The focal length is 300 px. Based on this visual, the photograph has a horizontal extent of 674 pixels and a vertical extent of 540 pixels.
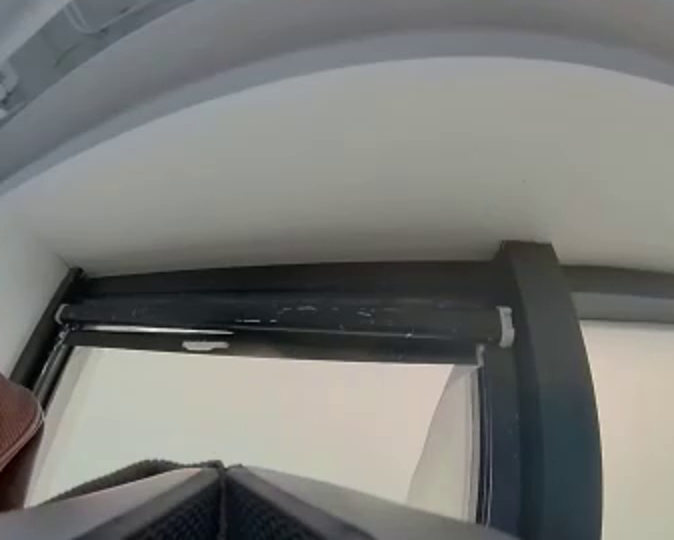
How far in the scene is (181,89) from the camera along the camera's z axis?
1.604ft

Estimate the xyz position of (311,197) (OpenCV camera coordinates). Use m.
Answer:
(-0.032, -0.099, 0.417)

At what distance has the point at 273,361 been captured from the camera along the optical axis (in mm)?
448

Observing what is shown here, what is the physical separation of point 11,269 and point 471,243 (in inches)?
33.89

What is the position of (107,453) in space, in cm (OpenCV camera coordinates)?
(-38.0, 32.2, 35.8)

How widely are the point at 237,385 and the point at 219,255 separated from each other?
9.21 inches

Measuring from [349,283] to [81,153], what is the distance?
0.46 metres

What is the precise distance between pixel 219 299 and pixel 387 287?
26.1cm

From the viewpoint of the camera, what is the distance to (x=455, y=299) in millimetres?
445

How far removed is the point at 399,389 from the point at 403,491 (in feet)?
0.44

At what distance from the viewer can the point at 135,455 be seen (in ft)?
1.18

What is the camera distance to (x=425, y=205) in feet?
1.39

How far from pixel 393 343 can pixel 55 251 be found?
73.0cm

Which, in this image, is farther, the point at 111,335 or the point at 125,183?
the point at 111,335

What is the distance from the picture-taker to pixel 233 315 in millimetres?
432

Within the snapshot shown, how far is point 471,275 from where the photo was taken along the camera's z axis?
47.2 centimetres

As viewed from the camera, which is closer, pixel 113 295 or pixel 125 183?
pixel 125 183

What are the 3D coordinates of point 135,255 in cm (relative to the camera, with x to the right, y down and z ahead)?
(-39.3, -4.3, 51.3)

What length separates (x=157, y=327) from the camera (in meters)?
0.44

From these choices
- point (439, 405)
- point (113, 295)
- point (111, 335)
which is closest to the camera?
point (439, 405)

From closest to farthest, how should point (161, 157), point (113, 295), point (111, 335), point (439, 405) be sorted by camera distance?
point (161, 157) < point (439, 405) < point (111, 335) < point (113, 295)

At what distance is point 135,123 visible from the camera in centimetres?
33.3
